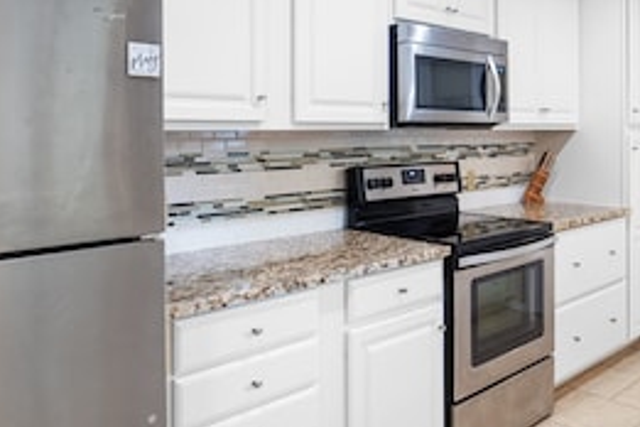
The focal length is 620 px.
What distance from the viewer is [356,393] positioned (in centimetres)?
211

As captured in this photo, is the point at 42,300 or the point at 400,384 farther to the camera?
the point at 400,384

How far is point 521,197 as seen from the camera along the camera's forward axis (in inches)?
144

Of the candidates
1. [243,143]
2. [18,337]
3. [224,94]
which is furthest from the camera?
[243,143]

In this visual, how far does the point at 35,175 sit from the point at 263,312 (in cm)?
77

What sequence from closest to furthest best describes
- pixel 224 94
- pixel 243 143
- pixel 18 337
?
pixel 18 337, pixel 224 94, pixel 243 143

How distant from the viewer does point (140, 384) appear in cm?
148

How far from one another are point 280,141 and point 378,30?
600 millimetres

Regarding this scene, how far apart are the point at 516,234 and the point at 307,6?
1.26m

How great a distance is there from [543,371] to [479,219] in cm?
72

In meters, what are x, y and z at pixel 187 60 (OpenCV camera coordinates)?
(-0.39, -0.47, 1.84)

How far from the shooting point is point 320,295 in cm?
197

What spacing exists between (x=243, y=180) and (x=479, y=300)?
1.04m

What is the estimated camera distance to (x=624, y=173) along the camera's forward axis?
3319mm

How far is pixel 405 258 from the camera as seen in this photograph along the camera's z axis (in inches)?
85.7

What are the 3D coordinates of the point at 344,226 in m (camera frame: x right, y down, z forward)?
(0.12, 0.04, 2.77)

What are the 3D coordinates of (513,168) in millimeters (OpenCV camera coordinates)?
(1171, -290, 3615)

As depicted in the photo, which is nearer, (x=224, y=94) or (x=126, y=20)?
(x=126, y=20)

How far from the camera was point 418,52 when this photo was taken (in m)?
2.45

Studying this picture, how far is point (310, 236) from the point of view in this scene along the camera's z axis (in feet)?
8.45

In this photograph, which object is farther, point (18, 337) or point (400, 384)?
point (400, 384)

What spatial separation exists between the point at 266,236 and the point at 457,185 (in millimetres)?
1095

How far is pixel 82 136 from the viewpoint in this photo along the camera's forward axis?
1.32 m
